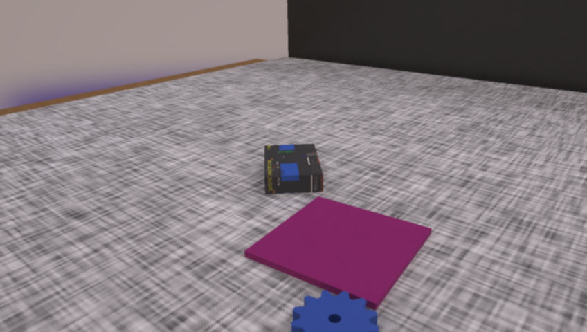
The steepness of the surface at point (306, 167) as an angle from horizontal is 0 deg.
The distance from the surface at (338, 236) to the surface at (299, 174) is 8 centimeters.
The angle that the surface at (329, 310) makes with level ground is 1 deg.
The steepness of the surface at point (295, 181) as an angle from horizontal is 90 deg.
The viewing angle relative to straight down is 67 deg.
